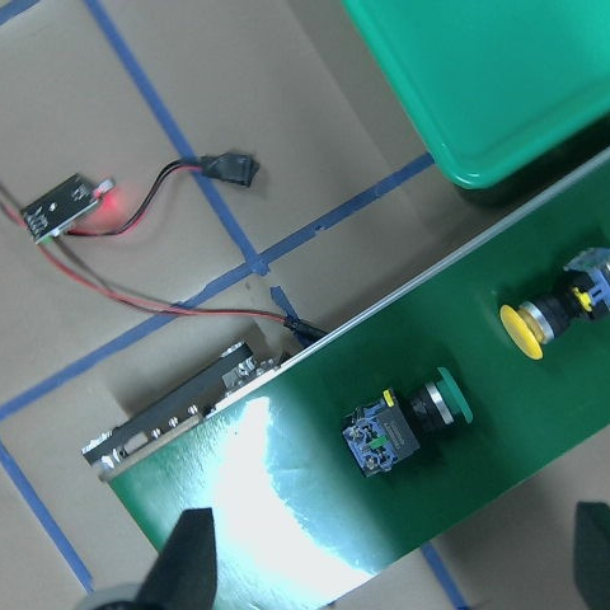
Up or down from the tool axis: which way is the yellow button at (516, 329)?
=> up
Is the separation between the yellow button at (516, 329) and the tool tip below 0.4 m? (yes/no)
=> yes
